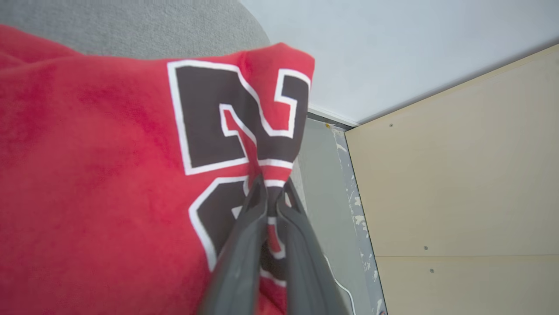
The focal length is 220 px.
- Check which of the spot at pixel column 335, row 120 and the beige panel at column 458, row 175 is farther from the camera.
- The spot at pixel column 335, row 120, it's more distant.
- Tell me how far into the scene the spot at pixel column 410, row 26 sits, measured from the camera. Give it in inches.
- 19.2 inches or so.
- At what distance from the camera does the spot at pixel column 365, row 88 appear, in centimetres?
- Close to 70.9 centimetres.
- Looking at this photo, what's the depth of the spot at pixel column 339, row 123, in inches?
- The spot at pixel column 339, row 123 sits about 38.5 inches away.
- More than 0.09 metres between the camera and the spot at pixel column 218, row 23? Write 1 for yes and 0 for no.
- 1
